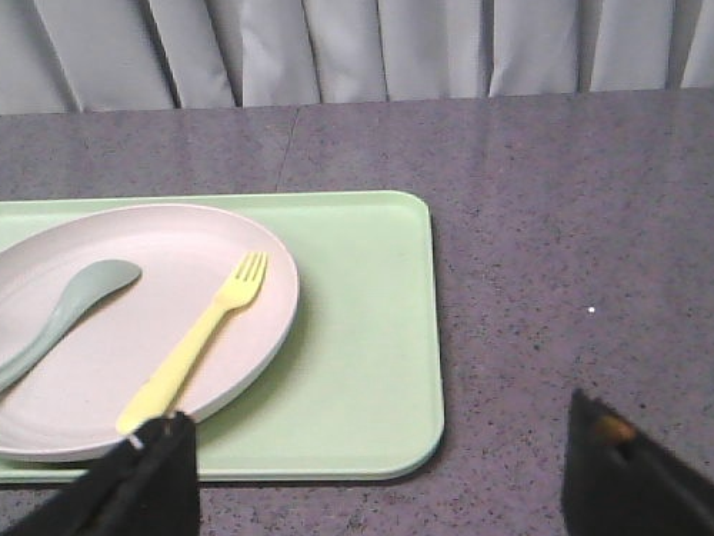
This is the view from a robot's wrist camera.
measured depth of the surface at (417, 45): 69 cm
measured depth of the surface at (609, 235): 51 cm
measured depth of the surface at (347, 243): 51 cm
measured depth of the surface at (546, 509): 33 cm
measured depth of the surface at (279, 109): 72 cm
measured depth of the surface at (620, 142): 62 cm
